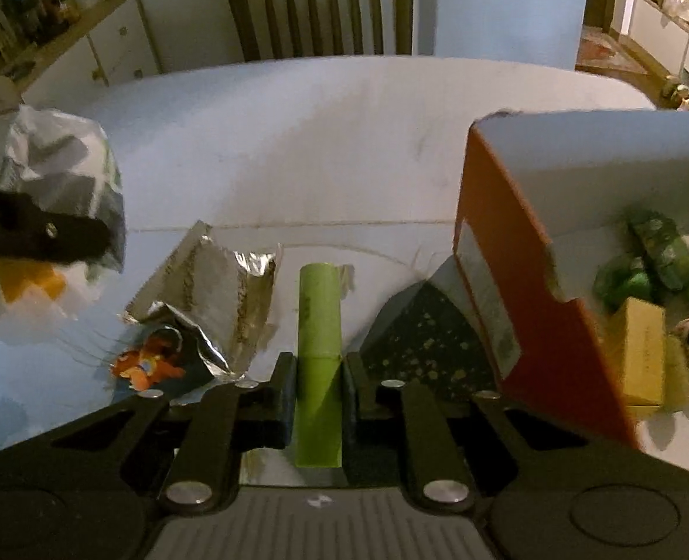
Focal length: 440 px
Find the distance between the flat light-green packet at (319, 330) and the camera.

13.7 cm

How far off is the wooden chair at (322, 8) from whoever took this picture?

96.3 cm

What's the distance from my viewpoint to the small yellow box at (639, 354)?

21.7 cm

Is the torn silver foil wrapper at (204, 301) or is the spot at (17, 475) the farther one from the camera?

The torn silver foil wrapper at (204, 301)

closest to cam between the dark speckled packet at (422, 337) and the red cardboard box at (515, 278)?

The red cardboard box

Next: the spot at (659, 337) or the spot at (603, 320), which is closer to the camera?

The spot at (659, 337)

